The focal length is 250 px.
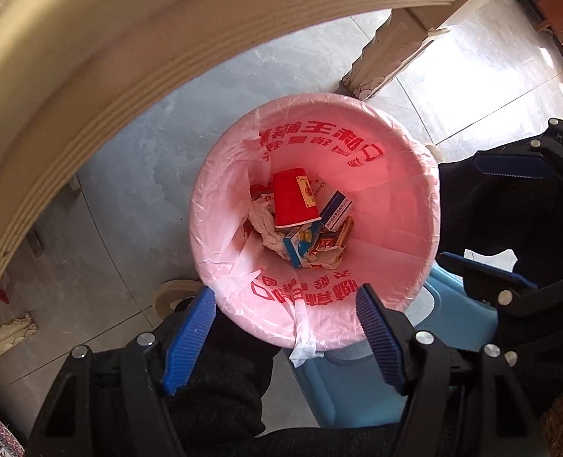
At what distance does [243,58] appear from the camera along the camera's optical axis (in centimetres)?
45.7

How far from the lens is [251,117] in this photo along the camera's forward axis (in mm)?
210

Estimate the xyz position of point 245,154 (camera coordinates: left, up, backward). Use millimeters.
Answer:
(38, 78, -256)

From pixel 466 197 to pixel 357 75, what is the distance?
310mm

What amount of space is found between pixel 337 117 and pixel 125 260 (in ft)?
1.65

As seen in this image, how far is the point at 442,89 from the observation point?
49.9cm

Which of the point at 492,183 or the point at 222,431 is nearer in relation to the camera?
the point at 222,431

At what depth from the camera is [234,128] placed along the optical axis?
0.688ft

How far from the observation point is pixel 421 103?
0.50 m

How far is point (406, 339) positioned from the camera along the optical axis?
0.241ft

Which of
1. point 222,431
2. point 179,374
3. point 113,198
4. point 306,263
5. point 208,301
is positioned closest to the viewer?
point 179,374

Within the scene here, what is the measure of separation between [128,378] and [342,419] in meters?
0.30

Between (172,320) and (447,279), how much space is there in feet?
1.50

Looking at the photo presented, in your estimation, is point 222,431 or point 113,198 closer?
point 222,431

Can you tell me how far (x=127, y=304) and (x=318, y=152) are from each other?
516mm

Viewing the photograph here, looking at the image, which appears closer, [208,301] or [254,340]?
[208,301]

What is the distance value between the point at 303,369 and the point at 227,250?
0.25m

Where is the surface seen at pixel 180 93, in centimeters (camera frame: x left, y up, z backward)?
(22.0, 28.8, -45.2)

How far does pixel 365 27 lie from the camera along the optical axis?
1.542ft

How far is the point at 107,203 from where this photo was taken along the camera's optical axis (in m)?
0.46

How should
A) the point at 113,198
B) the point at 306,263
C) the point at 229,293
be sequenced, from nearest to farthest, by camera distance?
1. the point at 229,293
2. the point at 306,263
3. the point at 113,198

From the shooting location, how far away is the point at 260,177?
15.17 inches

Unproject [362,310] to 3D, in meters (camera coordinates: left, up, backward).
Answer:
(-0.038, -0.038, -0.108)
